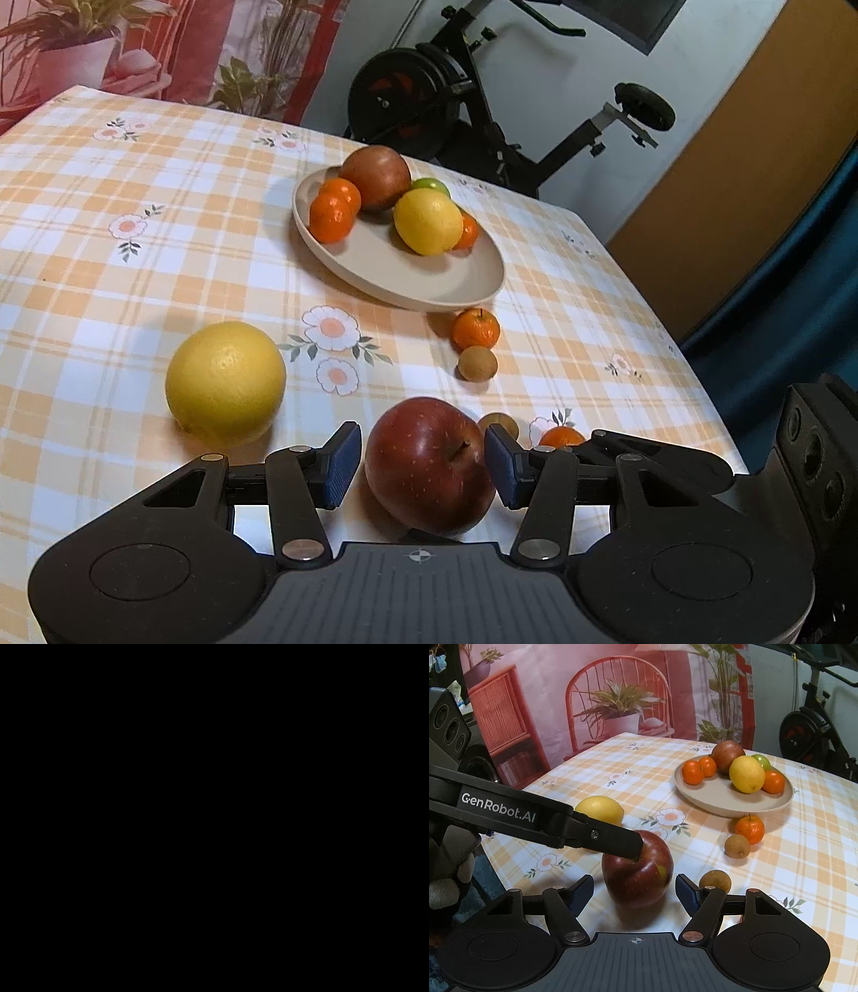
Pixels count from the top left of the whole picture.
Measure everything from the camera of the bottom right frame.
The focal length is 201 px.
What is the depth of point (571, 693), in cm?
55.6
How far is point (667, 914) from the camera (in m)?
0.17
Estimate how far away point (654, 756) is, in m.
0.44
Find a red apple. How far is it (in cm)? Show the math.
Location: (637, 866)
Endpoints: (609, 893), (668, 849)
Span in pixels = √((668 - 609)² + (893 - 849)²) = 74 px
Real span ≈ 5.2 cm
Distance = focal length · real span / span in pixels = 201 · 5.2 / 74 = 14.1 cm
